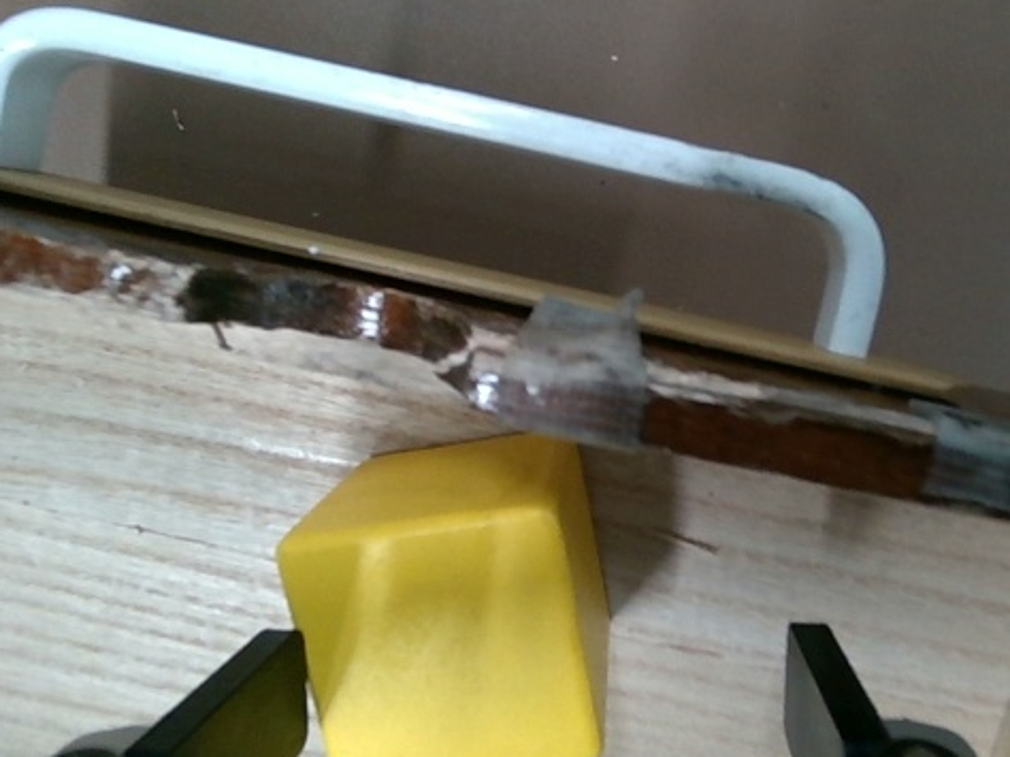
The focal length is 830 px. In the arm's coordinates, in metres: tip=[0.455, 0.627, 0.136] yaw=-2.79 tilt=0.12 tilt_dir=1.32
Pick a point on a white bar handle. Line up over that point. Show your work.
White bar handle: at (35, 50)
Going straight down, the gripper lands at: (551, 642)
Error right in the image: about -0.089 m
Error up in the image: about 0.114 m
Image right, in the arm's axes = (cos(yaw), sin(yaw)) = (cos(-2.79), sin(-2.79)) = (-0.939, -0.344)
Image up, in the arm's axes = (-sin(yaw), cos(yaw)) = (0.344, -0.939)
Move = error right * image right + error up * image up = -0.089 * (-0.939, -0.344) + 0.114 * (0.344, -0.939) = (0.123, -0.076) m
Goal = tip + move = (0.455, 0.627) + (0.123, -0.076) = (0.578, 0.551) m
Length of the move = sqrt(0.123^2 + (-0.076)^2) = 0.145 m
Lined up already (within 0.02 m)? 0.145 >= 0.02, so no
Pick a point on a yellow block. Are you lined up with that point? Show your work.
Yellow block: at (442, 578)
Going straight down, the gripper lands at: (551, 642)
Error right in the image: about -0.015 m
Error up in the image: about 0.025 m
Image right, in the arm's axes = (cos(yaw), sin(yaw)) = (cos(-2.79), sin(-2.79)) = (-0.939, -0.344)
Image up, in the arm's axes = (-sin(yaw), cos(yaw)) = (0.344, -0.939)
Move = error right * image right + error up * image up = -0.015 * (-0.939, -0.344) + 0.025 * (0.344, -0.939) = (0.023, -0.018) m
Goal = tip + move = (0.455, 0.627) + (0.023, -0.018) = (0.478, 0.609) m
Length of the move = sqrt(0.023^2 + (-0.018)^2) = 0.029 m
Lined up (within 0.02 m)? 0.029 >= 0.02, so no
